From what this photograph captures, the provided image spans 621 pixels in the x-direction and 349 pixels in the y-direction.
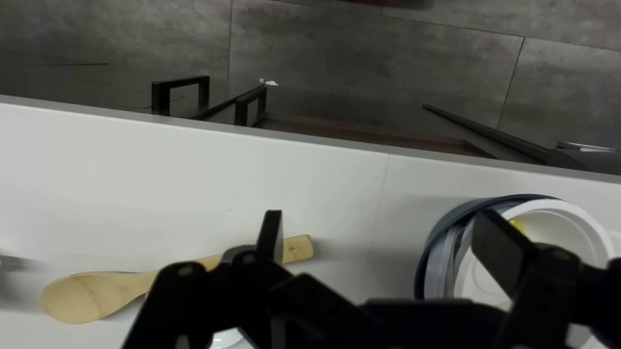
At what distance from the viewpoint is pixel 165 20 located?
1.474m

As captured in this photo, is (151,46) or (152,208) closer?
(152,208)

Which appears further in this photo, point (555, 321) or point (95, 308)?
point (95, 308)

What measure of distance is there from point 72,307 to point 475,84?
1572 millimetres

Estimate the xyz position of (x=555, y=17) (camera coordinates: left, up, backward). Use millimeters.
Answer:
(-975, 639, -1427)

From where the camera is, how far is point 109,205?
0.378 meters

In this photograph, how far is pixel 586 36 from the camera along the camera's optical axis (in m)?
1.448

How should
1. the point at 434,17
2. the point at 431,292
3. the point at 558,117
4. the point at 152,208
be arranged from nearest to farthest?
the point at 431,292
the point at 152,208
the point at 434,17
the point at 558,117

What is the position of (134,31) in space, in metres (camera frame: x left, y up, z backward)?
(0.744, 0.609, -1.492)

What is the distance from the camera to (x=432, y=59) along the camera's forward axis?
1486 millimetres

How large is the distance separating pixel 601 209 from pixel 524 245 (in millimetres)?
343

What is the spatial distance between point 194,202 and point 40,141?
16.1cm

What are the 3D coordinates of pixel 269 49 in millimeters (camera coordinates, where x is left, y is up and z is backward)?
(182, 534, -1491)

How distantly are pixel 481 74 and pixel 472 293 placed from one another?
4.577 feet

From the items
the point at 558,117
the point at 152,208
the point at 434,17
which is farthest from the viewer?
the point at 558,117

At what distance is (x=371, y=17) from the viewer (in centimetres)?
144.1

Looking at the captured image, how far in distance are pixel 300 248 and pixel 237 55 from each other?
1.326m

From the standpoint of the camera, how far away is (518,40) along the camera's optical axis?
1457 mm

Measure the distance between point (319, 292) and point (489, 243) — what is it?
0.087 meters

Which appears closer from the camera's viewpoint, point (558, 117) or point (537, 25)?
point (537, 25)

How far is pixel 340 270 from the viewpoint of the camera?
0.401 m

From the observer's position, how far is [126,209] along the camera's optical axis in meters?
0.379

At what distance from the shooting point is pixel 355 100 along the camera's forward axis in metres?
1.500
